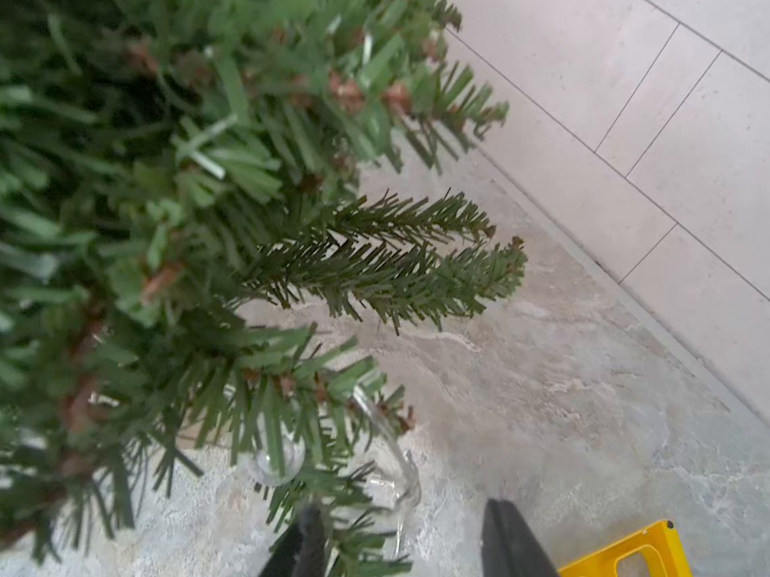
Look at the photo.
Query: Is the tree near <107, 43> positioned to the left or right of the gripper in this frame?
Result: Going by the photo, left.
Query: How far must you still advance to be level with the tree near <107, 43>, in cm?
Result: Approximately 0.8 cm.
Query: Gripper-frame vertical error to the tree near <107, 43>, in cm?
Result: Move 8.4 cm up.
